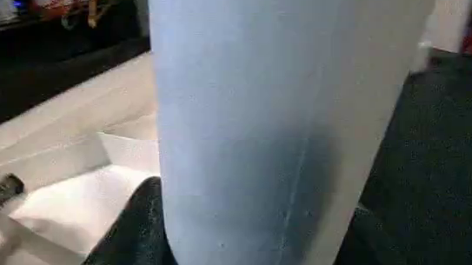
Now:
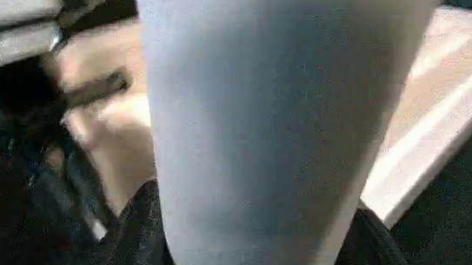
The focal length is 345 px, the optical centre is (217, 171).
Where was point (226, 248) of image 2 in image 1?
moved
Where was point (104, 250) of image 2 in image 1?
on the gripper
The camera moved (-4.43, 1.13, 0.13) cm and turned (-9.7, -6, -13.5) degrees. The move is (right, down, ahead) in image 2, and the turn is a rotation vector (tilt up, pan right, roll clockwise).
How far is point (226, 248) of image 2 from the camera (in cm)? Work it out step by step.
Same point in image 1: it moved, so can't triangulate
Depth ~ 6.1 cm
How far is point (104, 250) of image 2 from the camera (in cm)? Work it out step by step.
Same point in image 1: it moves with the camera, so can't triangulate
Depth ~ 6.3 cm
